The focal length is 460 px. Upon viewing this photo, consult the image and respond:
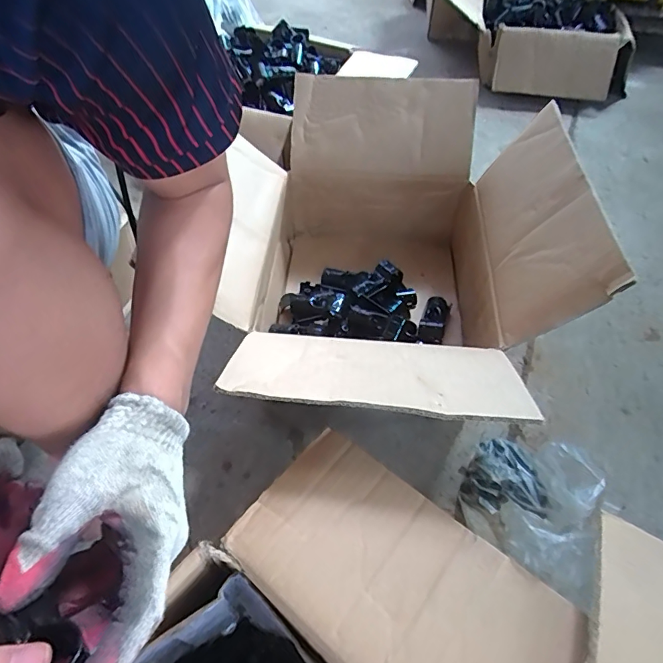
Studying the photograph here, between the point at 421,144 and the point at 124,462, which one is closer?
the point at 124,462

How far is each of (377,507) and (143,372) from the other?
21.6cm

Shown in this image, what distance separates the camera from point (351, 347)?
1.511ft

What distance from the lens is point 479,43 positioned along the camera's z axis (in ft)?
4.019

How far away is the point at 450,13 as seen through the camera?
139.3cm

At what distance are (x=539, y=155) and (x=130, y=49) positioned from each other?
1.708 feet

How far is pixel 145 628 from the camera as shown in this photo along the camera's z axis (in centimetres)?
23.5

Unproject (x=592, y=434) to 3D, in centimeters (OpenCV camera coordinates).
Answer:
(32.6, 12.9, 57.1)

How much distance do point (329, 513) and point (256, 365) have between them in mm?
139

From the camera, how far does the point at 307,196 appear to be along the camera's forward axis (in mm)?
739

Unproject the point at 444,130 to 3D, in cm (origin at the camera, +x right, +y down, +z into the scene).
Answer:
(16.5, -29.3, 66.6)

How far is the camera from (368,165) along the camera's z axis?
0.696 metres

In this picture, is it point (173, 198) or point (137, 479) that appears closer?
point (137, 479)

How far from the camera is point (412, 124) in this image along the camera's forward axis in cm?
67.7

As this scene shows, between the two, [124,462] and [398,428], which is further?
[398,428]

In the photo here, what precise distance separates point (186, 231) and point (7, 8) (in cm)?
20.0

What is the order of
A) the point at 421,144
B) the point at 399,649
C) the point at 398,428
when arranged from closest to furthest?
the point at 399,649
the point at 398,428
the point at 421,144

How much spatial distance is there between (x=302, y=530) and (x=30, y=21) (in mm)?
348

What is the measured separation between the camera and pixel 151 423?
304 mm

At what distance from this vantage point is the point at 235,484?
53.9 cm

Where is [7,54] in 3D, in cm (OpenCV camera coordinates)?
(-12.5, -10.7, 17.7)

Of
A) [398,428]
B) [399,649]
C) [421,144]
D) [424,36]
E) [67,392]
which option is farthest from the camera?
[424,36]

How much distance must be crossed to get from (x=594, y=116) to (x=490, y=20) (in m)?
0.368
